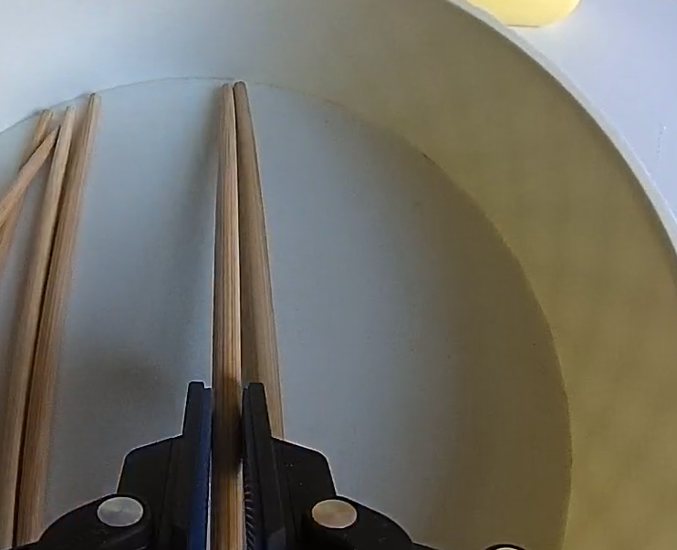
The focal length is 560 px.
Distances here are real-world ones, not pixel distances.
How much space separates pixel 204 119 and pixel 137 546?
148 millimetres

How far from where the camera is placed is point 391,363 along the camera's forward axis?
0.149m

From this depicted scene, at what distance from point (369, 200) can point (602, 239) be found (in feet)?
0.241

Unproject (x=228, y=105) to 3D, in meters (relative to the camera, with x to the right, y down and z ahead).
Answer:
(-0.036, -0.058, 0.182)

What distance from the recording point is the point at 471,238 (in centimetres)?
16.4

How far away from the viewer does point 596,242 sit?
0.403ft

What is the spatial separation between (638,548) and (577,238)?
73 millimetres

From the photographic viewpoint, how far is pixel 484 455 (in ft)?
0.455

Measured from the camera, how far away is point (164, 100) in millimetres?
187

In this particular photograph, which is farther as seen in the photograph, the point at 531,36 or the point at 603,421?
the point at 531,36

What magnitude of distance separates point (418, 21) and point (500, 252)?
69 millimetres

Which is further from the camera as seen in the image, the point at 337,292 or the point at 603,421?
the point at 337,292

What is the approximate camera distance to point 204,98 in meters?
0.186

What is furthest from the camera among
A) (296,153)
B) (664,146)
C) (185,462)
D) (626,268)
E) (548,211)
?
(664,146)

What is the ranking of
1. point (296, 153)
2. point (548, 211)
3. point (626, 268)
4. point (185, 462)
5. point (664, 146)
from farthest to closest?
point (664, 146) → point (296, 153) → point (548, 211) → point (626, 268) → point (185, 462)

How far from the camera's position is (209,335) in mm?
152

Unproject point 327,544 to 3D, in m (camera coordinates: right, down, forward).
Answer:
(0.000, 0.038, 0.074)

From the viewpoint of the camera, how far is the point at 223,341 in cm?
14.2

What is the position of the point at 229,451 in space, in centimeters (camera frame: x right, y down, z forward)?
(-2.4, 4.0, 12.2)

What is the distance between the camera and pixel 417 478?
0.448 feet

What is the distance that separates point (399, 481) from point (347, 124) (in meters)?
0.111

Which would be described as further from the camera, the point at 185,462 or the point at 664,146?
the point at 664,146

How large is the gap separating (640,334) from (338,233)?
3.55 inches
